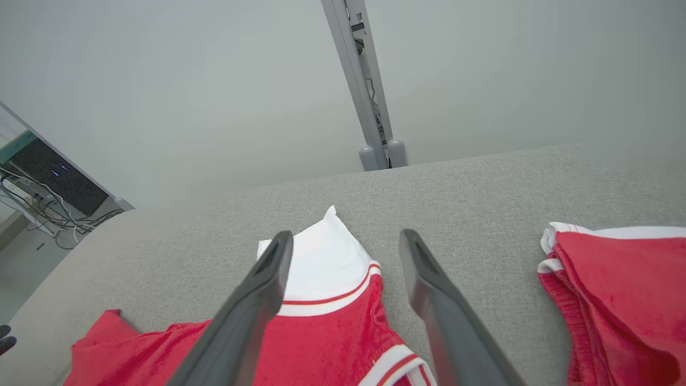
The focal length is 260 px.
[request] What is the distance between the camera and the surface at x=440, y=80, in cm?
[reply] 52.4 cm
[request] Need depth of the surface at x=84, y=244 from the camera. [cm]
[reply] 53.9 cm
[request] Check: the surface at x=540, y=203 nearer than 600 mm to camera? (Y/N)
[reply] Y
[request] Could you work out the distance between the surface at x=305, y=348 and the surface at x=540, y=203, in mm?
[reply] 265 mm
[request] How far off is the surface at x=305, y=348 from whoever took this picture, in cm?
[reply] 21.8 cm
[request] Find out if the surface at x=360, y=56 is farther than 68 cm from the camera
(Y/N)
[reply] N
